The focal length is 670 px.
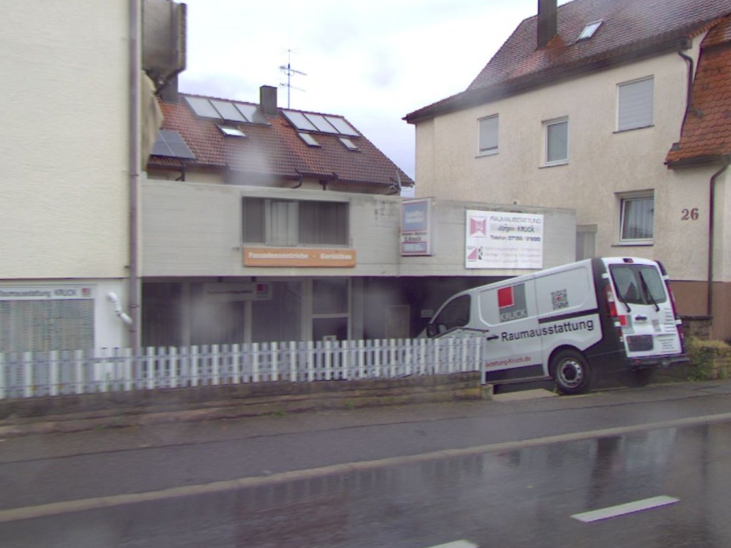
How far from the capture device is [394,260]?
1142 centimetres

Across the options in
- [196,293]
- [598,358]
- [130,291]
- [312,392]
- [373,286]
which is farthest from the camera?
[373,286]

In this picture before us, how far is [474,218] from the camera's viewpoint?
12502 millimetres

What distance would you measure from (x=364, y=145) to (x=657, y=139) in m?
18.5

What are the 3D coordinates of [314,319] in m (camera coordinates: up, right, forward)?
(-0.84, -1.02, 12.99)

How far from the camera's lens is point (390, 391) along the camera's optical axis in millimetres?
7767

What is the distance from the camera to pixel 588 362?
34.4ft

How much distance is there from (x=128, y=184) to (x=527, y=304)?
21.4 feet

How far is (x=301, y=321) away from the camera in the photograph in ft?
41.9

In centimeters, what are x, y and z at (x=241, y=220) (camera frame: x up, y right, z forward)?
(75, -182, 970)

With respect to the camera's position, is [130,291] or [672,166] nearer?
[130,291]

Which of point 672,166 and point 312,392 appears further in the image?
point 672,166

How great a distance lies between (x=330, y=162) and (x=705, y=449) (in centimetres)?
1904

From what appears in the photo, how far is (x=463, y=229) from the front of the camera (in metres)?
12.4

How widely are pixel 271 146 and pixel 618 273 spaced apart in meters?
21.3

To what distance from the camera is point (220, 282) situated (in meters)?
11.0

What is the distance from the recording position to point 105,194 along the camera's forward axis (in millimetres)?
8501

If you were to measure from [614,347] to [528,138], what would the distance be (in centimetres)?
1156

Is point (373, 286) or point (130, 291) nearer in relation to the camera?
point (130, 291)

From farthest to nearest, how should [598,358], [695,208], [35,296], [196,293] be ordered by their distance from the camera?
[695,208], [196,293], [598,358], [35,296]

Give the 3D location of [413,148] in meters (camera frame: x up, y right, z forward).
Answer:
(4.35, 1.66, 24.77)

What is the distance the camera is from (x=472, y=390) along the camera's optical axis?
858cm

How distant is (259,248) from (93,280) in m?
2.47
